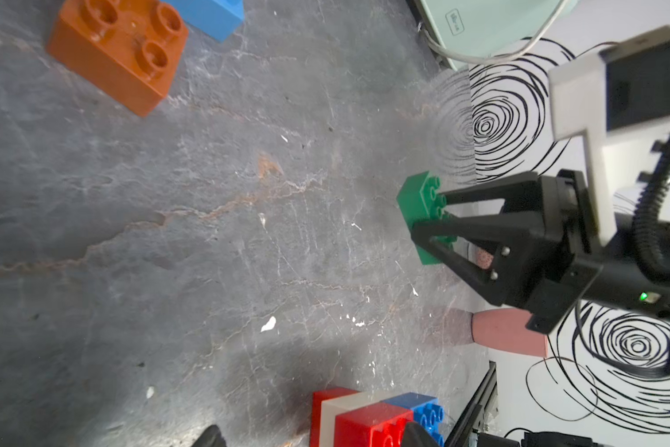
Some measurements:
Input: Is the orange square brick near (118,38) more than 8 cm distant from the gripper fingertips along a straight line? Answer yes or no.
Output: yes
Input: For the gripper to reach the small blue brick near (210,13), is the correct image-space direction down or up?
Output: up
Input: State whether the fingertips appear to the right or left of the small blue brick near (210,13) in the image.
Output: right
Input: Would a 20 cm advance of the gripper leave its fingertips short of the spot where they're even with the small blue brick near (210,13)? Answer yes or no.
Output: no
